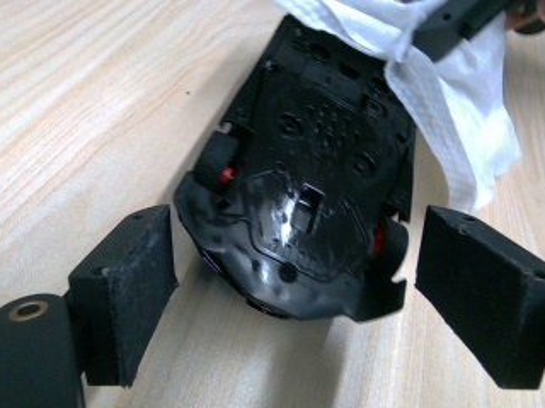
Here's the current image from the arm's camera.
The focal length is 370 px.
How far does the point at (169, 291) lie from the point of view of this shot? I'd say 0.092 metres.
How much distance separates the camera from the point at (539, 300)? 0.066 metres or so.
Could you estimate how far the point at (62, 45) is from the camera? Roughly 0.156 metres.
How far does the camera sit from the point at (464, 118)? 0.144 metres or so.
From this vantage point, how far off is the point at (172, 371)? Roughly 0.103 metres from the viewpoint.
